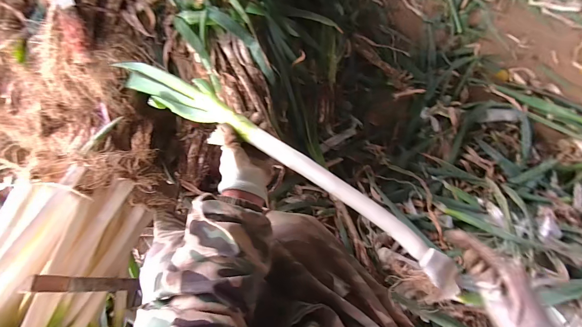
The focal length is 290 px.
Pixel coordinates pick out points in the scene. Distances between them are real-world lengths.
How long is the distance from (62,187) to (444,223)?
875 mm

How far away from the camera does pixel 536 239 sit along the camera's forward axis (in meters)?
0.67

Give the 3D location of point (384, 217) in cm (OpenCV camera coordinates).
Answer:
(13.1, 7.5, 39.9)

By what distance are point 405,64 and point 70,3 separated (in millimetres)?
1012

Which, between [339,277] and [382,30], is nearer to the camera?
[339,277]

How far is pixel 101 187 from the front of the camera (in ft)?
1.96

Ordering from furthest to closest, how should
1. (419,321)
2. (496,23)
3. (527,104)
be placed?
(496,23)
(527,104)
(419,321)

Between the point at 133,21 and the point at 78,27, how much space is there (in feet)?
0.39

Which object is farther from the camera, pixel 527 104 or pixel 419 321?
pixel 527 104

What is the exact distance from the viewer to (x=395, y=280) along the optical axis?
16.22 inches

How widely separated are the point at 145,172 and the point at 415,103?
2.877 ft

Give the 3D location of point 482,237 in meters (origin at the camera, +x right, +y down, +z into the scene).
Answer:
(0.473, 0.182, 0.707)

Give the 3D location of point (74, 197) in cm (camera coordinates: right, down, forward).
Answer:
(-41.2, 6.6, 54.3)

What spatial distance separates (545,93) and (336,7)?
795 millimetres

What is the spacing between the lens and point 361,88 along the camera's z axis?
40.87 inches

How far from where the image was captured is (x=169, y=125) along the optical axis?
88.7 cm

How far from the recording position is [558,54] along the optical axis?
106.8 cm

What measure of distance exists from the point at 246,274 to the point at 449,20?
129.3cm

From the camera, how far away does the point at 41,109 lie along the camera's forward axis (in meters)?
0.69

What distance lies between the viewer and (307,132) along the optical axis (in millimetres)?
839

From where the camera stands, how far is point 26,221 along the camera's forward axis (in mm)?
490

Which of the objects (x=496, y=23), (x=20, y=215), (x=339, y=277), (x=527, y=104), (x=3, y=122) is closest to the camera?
(x=339, y=277)

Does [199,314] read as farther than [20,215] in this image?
No
